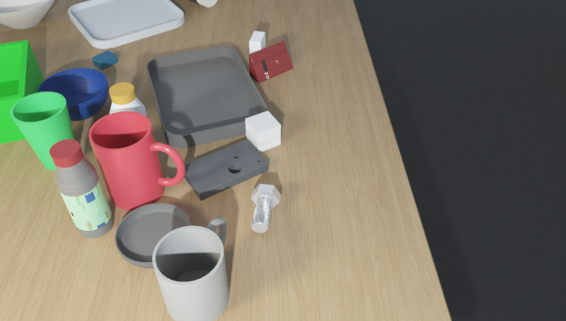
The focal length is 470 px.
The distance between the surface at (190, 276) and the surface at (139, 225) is 10 cm.
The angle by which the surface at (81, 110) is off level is 78°.
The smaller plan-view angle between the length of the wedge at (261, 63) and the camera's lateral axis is 38°.
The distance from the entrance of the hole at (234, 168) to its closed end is 1 cm.
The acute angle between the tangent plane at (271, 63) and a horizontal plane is 57°.
